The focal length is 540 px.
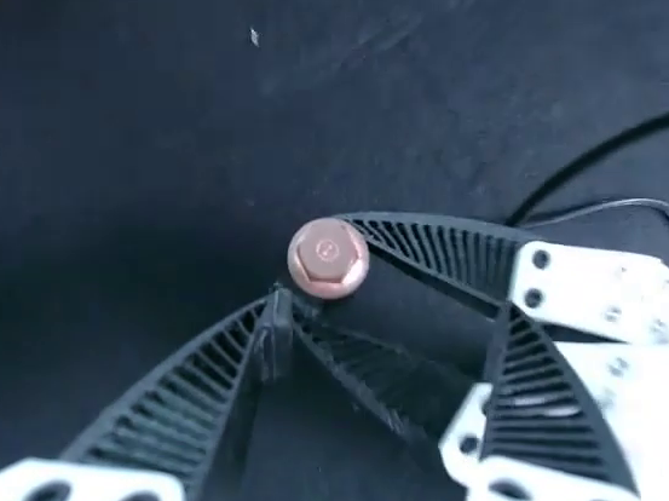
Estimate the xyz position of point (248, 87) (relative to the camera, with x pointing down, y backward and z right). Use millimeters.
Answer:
(-83, -279, -44)

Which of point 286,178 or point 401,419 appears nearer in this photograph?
point 401,419

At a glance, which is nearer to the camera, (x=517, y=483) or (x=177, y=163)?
(x=517, y=483)

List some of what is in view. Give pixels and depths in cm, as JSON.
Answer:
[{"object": "copper-headed bolt", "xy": [328, 258], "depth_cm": 15.5}]

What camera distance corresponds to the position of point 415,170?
284mm

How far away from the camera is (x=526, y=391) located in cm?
9.7

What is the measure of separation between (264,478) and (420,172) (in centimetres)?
17.4

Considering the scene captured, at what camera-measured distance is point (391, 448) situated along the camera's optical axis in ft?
0.915

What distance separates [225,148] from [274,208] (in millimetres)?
39

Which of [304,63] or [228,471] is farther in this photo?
[304,63]

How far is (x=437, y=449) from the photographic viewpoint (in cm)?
13.3

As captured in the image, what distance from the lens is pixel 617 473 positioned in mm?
80

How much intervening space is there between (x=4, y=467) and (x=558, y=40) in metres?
0.355

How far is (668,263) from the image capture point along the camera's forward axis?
293mm

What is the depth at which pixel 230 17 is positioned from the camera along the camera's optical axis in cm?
27.9

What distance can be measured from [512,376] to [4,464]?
26.9cm

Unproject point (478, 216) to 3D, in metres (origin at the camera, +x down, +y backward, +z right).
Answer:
(-0.018, -0.285, 0.075)

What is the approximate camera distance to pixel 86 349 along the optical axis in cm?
27.2
